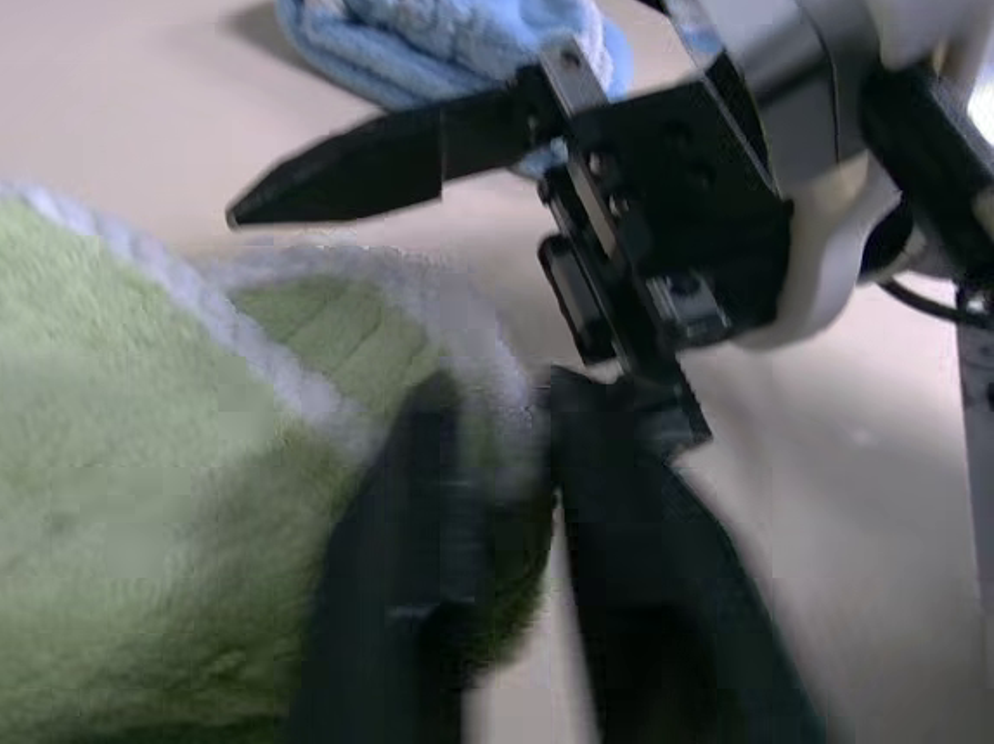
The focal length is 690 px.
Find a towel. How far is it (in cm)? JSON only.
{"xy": [411, 9], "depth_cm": 29.6}
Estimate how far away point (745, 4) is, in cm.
8.8
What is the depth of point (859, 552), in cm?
20.0
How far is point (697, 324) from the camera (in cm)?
12.4
